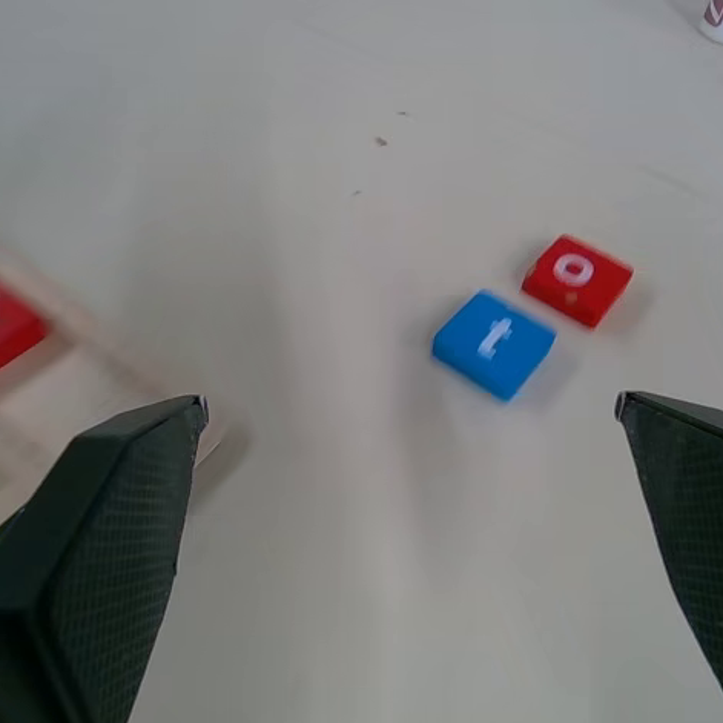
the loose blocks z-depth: 21.5 centimetres
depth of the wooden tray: 20.7 centimetres
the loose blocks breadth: 3.4 centimetres
